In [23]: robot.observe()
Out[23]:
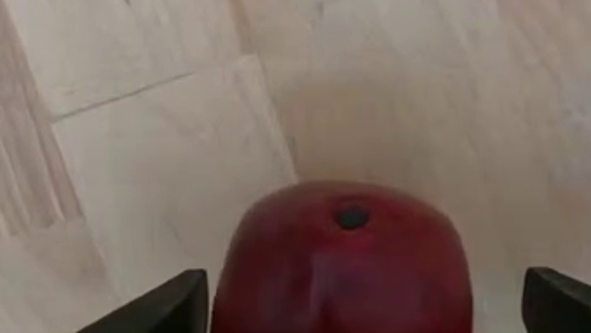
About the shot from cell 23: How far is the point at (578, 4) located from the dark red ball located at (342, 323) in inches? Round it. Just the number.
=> 3
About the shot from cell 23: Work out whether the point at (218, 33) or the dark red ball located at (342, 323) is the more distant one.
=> point at (218, 33)
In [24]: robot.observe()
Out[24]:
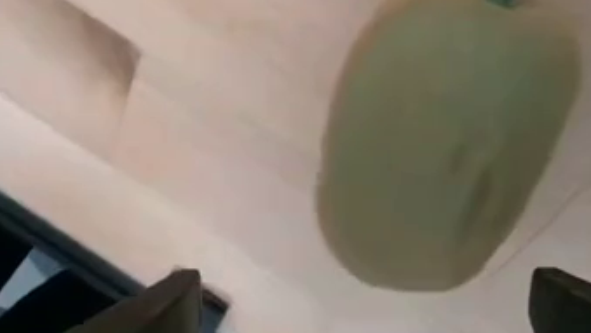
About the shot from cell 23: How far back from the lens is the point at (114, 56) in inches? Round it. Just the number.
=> 5
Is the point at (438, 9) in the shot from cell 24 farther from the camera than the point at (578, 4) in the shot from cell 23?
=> yes
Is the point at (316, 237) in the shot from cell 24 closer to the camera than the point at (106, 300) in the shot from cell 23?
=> no
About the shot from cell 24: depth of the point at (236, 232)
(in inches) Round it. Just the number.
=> 8
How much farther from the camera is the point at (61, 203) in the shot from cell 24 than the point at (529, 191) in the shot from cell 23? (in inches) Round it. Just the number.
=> 4
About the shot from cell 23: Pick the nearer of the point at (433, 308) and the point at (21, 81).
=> point at (433, 308)
